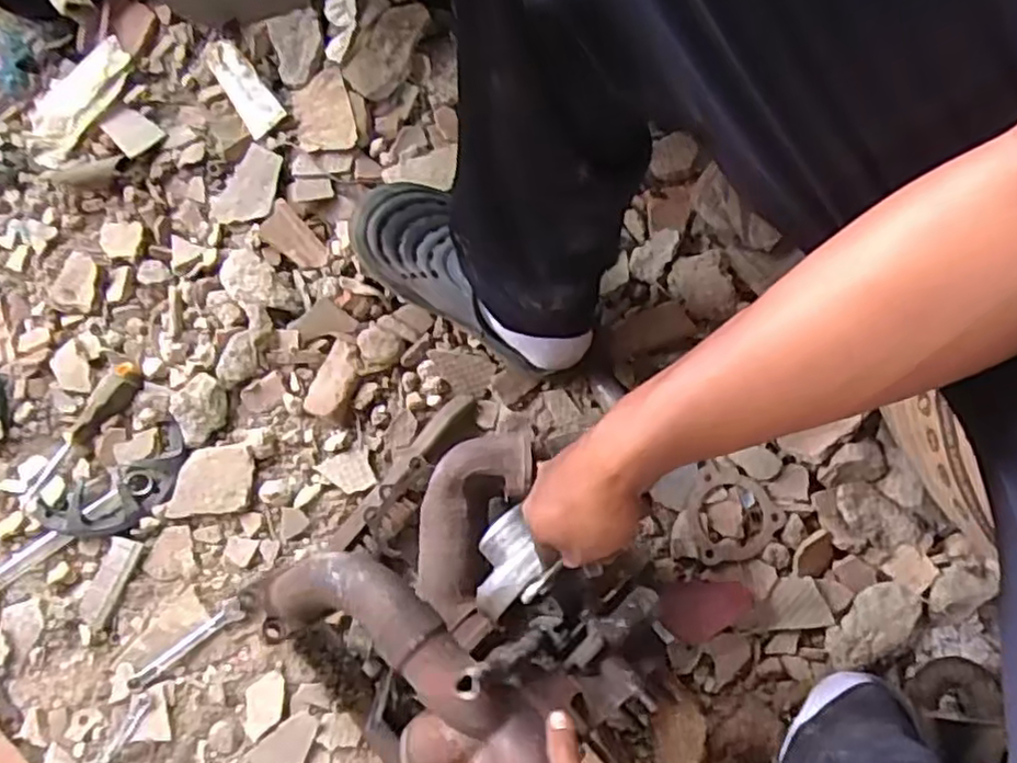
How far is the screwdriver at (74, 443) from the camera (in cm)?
75.0
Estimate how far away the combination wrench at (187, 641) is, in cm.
70.7
